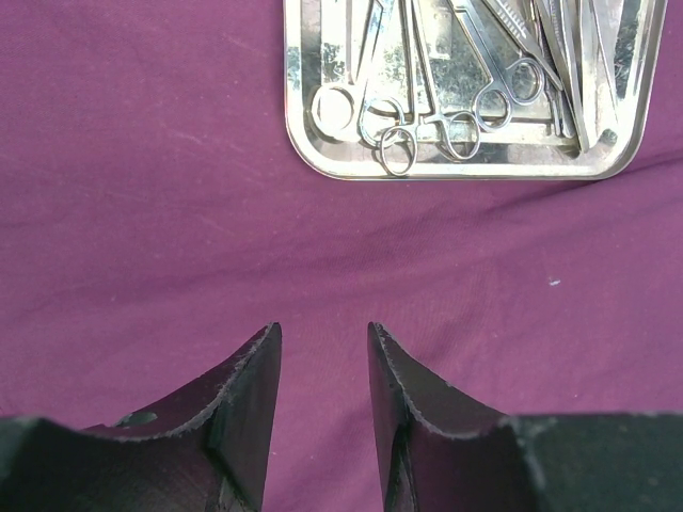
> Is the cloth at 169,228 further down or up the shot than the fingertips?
Up.
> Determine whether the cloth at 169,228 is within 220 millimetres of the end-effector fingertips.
Yes.
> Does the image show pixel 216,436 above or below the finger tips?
Below.
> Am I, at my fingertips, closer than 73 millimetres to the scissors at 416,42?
No.
